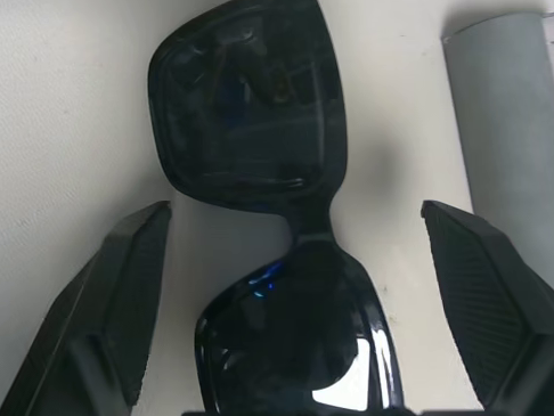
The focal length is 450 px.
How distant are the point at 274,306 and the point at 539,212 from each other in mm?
101

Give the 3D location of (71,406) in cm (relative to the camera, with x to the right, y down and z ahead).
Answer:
(-3.7, 3.6, 8.0)

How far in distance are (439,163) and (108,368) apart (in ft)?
0.448

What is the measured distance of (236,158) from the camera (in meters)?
0.134

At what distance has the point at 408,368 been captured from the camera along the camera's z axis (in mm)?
161

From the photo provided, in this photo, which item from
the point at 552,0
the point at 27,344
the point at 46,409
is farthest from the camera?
the point at 552,0

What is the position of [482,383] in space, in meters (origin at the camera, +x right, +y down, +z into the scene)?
(0.042, 0.036, 0.094)

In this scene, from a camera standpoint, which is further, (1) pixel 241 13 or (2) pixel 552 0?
(2) pixel 552 0

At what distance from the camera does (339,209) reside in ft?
0.511

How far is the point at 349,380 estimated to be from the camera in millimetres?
131

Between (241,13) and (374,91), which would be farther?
(374,91)

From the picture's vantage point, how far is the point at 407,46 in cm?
17.1

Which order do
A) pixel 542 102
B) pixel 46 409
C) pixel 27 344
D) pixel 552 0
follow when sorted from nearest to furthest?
pixel 46 409 < pixel 27 344 < pixel 542 102 < pixel 552 0

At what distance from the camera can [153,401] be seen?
13.2 centimetres

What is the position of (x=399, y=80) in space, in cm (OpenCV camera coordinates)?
(4.6, -4.8, 16.8)

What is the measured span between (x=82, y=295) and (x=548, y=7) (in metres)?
0.223

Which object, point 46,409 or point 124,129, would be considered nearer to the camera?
point 46,409

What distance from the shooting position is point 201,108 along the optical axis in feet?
0.445

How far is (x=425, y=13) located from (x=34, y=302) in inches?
6.72

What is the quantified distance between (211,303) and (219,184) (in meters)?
0.037

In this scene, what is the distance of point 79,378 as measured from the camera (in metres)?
0.082

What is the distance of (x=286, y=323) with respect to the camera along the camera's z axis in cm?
13.3

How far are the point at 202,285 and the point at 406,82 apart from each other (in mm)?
106
